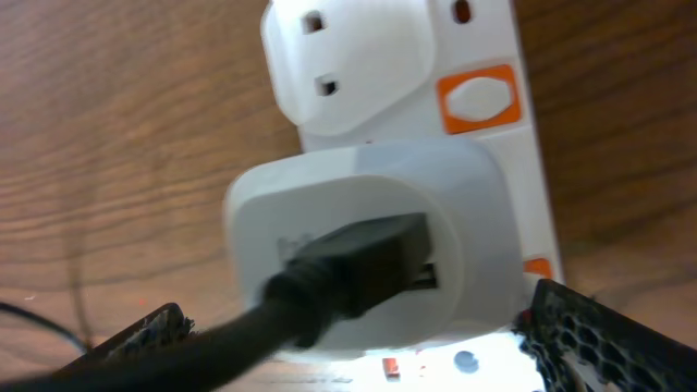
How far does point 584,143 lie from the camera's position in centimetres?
10.6

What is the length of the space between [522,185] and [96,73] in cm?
18.7

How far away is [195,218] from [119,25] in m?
0.094

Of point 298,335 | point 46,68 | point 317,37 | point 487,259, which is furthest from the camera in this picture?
point 46,68

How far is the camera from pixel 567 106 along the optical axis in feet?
0.350

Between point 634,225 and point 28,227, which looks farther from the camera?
point 28,227

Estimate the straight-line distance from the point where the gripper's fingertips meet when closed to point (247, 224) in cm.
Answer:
3.9

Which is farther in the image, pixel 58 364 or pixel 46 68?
pixel 58 364

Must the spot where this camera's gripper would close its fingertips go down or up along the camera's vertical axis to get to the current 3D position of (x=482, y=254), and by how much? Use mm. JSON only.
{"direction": "up", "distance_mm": 24}

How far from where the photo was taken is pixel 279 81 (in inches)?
4.07

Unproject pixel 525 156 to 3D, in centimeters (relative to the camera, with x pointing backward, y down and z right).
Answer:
(-9.5, -1.0, 4.8)

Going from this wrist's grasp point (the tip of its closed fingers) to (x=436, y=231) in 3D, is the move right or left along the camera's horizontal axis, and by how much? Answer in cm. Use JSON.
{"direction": "right", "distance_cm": 1.7}

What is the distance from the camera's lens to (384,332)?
0.071 metres

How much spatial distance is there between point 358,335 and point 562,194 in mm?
80

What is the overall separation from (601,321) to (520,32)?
0.281ft

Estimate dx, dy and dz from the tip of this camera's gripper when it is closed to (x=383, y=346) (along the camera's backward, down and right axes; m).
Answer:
(0.024, -0.004, 0.008)

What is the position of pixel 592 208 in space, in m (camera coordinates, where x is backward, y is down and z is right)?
(-0.108, 0.004, 0.076)

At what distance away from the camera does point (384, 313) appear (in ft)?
0.231

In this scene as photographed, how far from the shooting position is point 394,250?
4.7 cm

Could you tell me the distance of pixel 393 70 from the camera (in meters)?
0.094

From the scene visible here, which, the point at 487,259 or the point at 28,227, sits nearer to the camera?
the point at 487,259

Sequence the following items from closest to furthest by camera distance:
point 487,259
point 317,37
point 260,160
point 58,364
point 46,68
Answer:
1. point 487,259
2. point 317,37
3. point 260,160
4. point 46,68
5. point 58,364

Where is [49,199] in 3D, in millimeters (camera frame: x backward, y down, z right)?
(-185, 3, -157)

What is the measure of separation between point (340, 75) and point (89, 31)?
14.1 cm

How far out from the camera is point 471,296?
66 millimetres

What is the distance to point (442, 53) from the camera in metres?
0.092

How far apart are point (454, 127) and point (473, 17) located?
2.9cm
